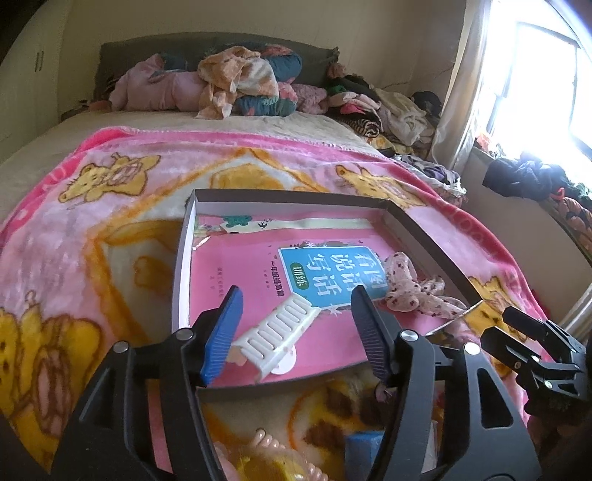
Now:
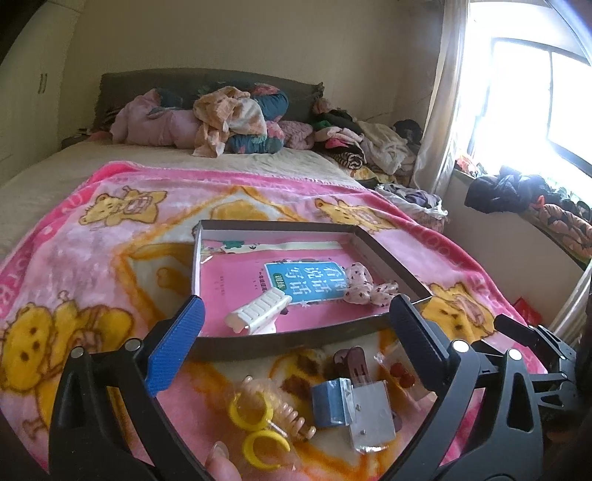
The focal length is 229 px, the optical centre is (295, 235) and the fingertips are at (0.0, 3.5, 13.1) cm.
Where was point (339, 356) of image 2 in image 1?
[382, 389]
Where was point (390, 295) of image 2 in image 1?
[441, 299]
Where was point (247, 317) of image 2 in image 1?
[256, 354]
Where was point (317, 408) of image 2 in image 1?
[351, 463]
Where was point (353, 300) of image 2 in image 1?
[398, 308]
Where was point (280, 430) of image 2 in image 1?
out of view
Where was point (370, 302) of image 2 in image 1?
[418, 308]
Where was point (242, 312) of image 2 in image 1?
[248, 344]
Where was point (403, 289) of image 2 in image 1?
[451, 289]
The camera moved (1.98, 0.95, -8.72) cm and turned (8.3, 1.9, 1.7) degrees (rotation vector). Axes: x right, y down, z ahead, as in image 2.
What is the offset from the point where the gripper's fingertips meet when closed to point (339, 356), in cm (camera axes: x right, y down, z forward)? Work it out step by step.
In image 1: (382, 389)
Lens distortion: too large to triangulate
Estimated depth ≈ 20.4 cm
Right of the camera ≈ 4.4 cm
Down from the camera ≈ 12.2 cm
Offset = (right, down, depth) − fingertips = (4.4, 12.2, 20.4) − (0.0, 3.5, 13.1) = (4.4, 8.7, 7.3) cm
Between the fingers? no
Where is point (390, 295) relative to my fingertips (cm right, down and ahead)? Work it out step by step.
In image 1: (441, 299)
Lens distortion: too large to triangulate
Estimated depth ≈ 25.9 cm
Right of the camera ≈ 11.8 cm
Down from the camera ≈ 7.5 cm
Offset = (right, down, depth) − fingertips = (11.8, 7.5, 25.9) − (0.0, 3.5, 13.1) = (11.8, 4.0, 12.8) cm
Between the fingers? no
